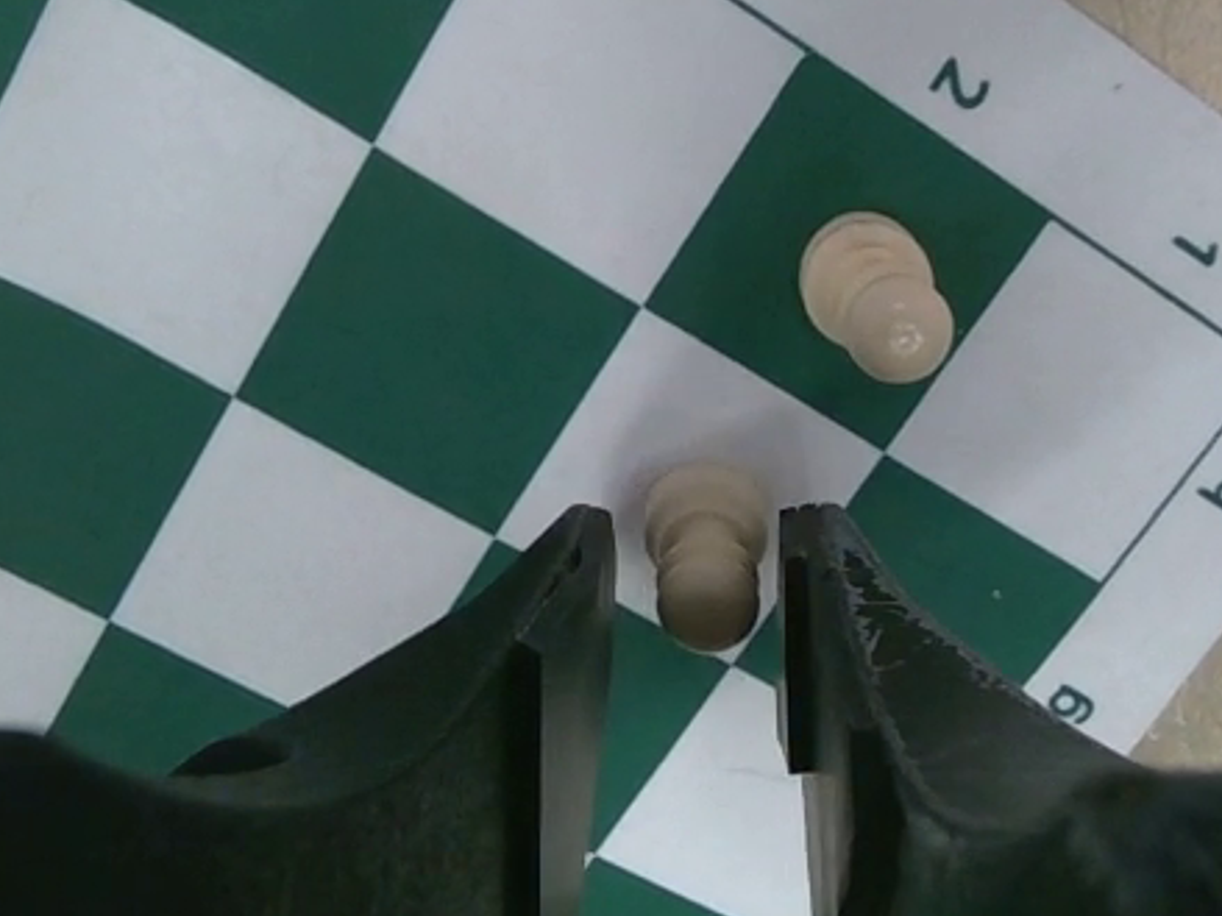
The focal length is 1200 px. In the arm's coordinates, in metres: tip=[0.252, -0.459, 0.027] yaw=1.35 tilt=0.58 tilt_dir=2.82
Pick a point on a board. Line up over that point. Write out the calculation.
Board: pixel (260, 45)
Spot straight below the gripper: (712, 531)
Gap right in the picture ≈ -0.052 m
Gap up in the picture ≈ 0.057 m
Picture right, in the arm's axes = (cos(yaw), sin(yaw)) = (cos(1.35), sin(1.35)) = (0.219, 0.976)
Picture up, in the arm's axes = (-sin(yaw), cos(yaw)) = (-0.976, 0.219)
Move = gap right × picture right + gap up × picture up = -0.052 × (0.219, 0.976) + 0.057 × (-0.976, 0.219) = (-0.067, -0.038) m
Goal = tip + move = (0.252, -0.459) + (-0.067, -0.038) = (0.185, -0.497) m
Length of the move = √((-0.067)² + (-0.038)²) = 0.077 m
Lined up to begin with (within 0.02 m)? 0.077 ≥ 0.02, so no
